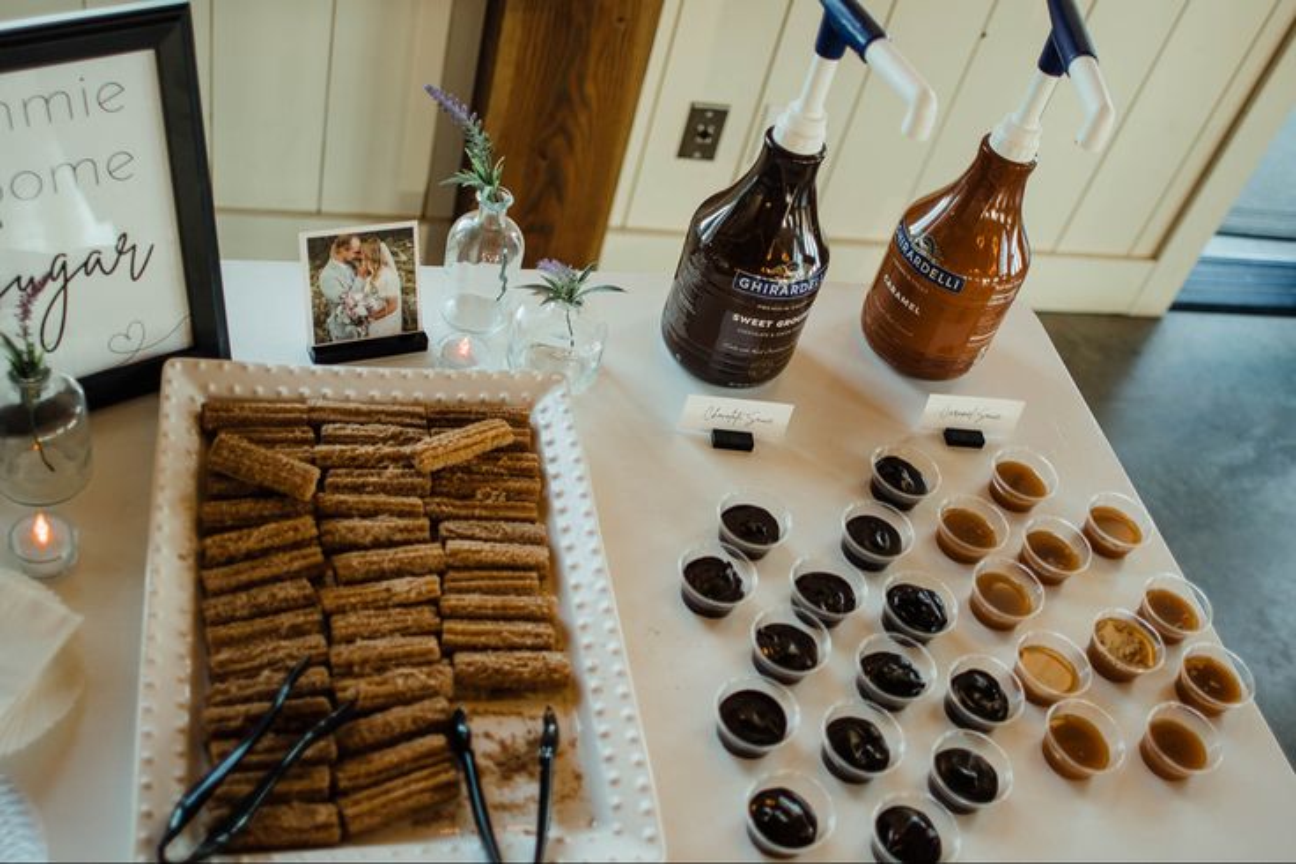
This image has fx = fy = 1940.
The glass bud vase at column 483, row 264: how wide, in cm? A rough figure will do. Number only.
7
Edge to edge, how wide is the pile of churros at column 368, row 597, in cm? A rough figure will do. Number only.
28
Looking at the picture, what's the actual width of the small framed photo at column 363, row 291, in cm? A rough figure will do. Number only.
10
